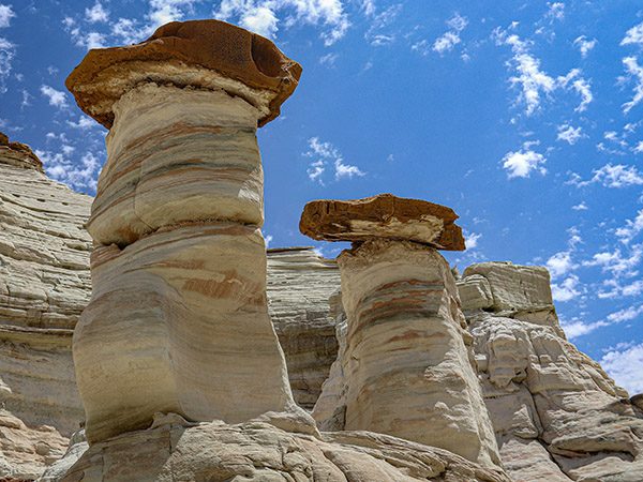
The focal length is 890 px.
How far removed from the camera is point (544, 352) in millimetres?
12723

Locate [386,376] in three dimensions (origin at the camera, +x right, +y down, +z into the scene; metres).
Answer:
(0.58, 1.21, 7.97)

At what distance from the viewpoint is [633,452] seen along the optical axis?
1022 centimetres

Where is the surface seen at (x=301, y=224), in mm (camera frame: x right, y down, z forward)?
(-203, -170, 9124)

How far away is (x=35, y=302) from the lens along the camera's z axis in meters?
16.6

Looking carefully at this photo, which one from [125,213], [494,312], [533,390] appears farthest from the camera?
[494,312]

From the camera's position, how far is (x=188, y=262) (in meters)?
5.72

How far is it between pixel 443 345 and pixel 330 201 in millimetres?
1819

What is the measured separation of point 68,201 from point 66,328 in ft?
14.5

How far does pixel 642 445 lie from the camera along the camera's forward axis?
10.2 m

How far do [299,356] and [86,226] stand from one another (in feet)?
44.6

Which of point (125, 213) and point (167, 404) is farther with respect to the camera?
point (125, 213)

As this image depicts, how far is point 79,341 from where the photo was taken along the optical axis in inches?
208

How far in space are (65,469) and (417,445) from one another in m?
2.55

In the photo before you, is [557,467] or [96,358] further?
[557,467]

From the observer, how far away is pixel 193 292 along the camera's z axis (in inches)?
226

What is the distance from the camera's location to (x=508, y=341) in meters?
12.9

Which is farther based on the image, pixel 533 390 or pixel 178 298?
pixel 533 390

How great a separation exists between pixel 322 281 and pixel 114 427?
664 inches

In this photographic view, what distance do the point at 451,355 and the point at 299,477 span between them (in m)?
3.62

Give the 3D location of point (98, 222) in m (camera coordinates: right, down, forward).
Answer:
(-1.58, -0.13, 6.27)

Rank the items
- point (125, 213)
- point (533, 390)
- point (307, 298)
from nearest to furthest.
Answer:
1. point (125, 213)
2. point (533, 390)
3. point (307, 298)

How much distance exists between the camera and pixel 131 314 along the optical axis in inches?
206
